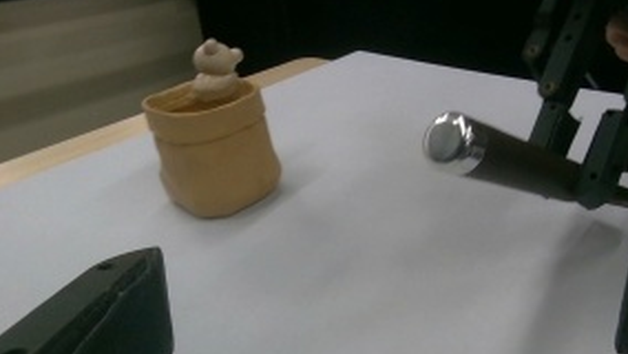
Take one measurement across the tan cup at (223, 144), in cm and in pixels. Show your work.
Physical size ≈ 7.3 cm
Endpoints: (161, 161), (268, 133)
Size in pixels = √((268 - 161)² + (161 - 133)²) = 111 px
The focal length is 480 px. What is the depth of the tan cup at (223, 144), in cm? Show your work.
Distance = focal length × physical size / size in pixels = 480 × 7.3 / 111 = 31.6 cm
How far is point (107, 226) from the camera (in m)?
0.330
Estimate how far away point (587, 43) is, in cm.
21.5
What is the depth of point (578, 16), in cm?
21.6
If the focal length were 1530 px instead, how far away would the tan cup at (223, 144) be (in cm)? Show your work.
Distance = focal length × physical size / size in pixels = 1530 × 7.3 / 111 = 100.6 cm
